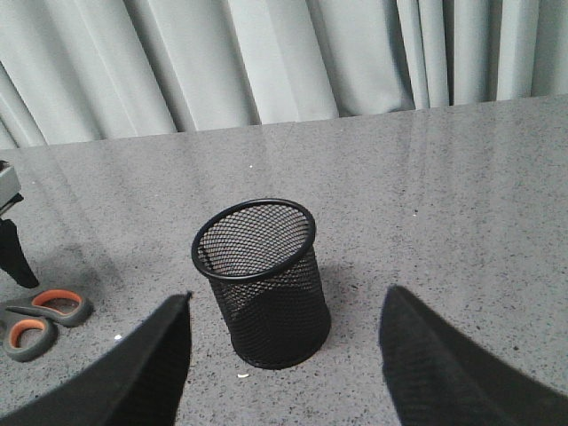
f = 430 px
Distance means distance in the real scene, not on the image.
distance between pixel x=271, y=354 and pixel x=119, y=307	0.17m
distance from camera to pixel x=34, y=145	0.82m
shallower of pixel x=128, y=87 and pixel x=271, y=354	Pixel x=271, y=354
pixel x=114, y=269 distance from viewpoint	0.46m
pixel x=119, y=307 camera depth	0.41m
